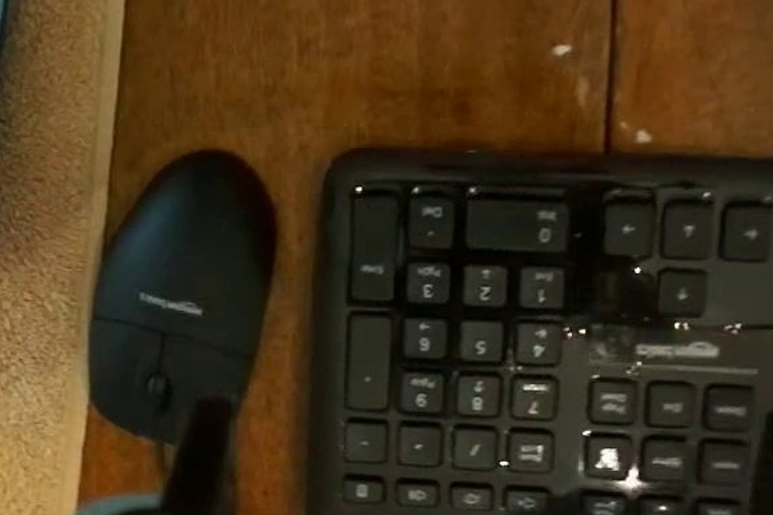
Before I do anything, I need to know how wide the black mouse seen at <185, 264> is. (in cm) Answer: About 5.9 cm.
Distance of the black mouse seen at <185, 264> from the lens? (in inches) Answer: About 13.0 in.
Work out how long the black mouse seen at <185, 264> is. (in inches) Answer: About 4.1 in.
